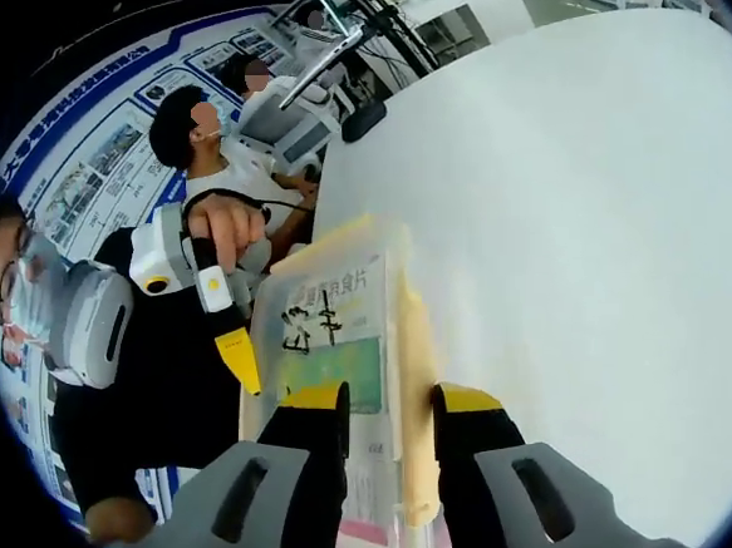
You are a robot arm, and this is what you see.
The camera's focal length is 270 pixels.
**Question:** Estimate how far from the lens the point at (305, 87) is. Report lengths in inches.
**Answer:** 19.7 in

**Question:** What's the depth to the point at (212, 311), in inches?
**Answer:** 6.6 in

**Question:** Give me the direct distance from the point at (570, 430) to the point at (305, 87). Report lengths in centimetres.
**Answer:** 71.8 cm

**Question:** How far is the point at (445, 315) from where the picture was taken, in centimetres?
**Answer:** 20.4 cm

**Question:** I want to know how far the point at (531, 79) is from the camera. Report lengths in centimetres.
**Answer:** 23.0 cm

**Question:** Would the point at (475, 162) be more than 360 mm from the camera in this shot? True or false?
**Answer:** false

